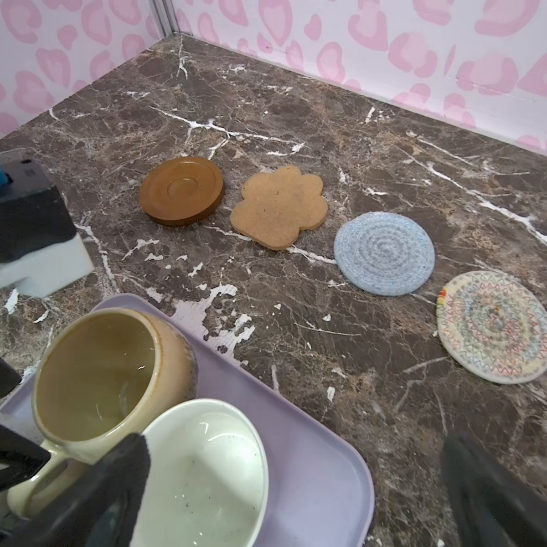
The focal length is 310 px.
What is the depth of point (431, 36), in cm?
42.9
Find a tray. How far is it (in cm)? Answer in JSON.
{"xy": [321, 488], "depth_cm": 23.8}
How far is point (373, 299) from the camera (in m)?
0.319
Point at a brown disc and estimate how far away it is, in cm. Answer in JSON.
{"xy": [181, 190], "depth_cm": 40.3}
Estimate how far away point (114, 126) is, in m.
0.494
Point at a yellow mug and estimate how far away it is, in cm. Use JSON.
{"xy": [117, 371], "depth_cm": 26.1}
